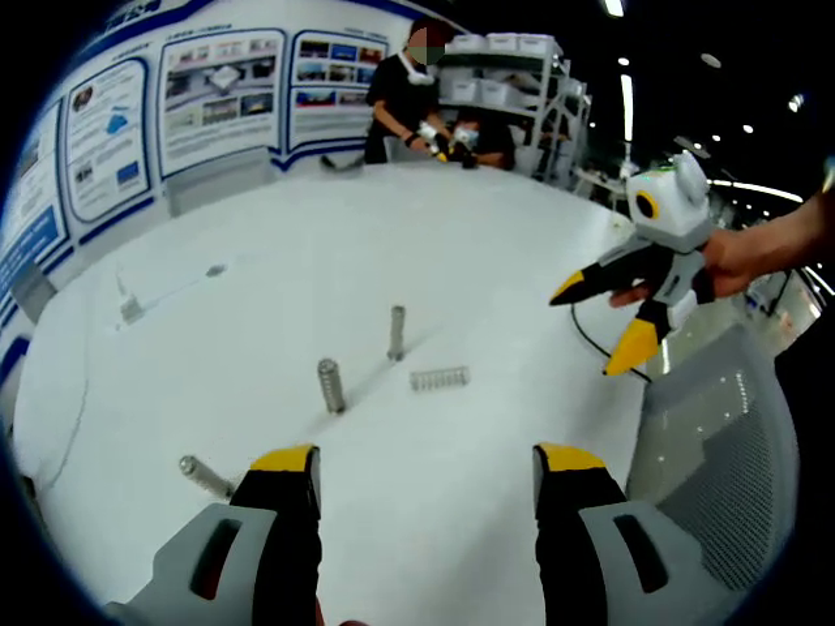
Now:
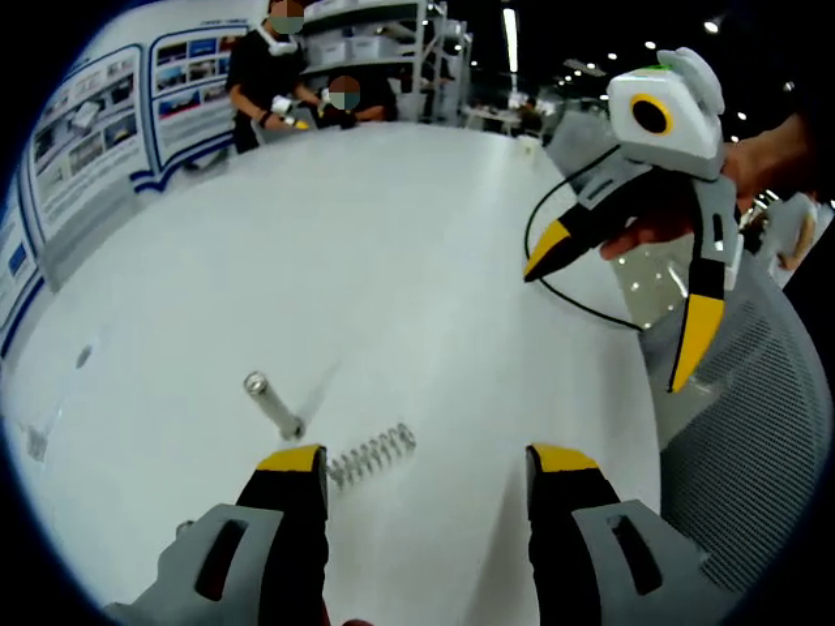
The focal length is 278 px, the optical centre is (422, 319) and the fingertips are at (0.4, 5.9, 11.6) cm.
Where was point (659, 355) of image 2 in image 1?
[653, 403]
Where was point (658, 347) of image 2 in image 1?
[655, 396]
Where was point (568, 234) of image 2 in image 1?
[582, 279]
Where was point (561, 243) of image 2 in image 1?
[576, 284]
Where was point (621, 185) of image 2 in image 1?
[628, 253]
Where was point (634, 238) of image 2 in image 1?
[634, 293]
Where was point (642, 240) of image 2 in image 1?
[640, 296]
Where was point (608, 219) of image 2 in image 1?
[615, 276]
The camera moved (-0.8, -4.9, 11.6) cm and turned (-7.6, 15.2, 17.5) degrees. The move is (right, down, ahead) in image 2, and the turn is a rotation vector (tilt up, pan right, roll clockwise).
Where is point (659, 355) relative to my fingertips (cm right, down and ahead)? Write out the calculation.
Match in image 1: (653, 403)
Lens distortion: too large to triangulate
Depth ≈ 19.4 cm
Right of the camera ≈ 22.9 cm
Down from the camera ≈ 3.5 cm
From the fingertips = (right, down, depth) − fingertips = (22.9, 3.5, 19.4) − (0.4, 5.9, 11.6) = (22.5, -2.4, 7.8) cm
Between the fingers? no
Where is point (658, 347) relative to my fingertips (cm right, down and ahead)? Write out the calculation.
Match in image 1: (655, 396)
Lens distortion: too large to triangulate
Depth ≈ 19.8 cm
Right of the camera ≈ 23.1 cm
Down from the camera ≈ 2.7 cm
From the fingertips = (right, down, depth) − fingertips = (23.1, 2.7, 19.8) − (0.4, 5.9, 11.6) = (22.7, -3.2, 8.2) cm
Between the fingers? no
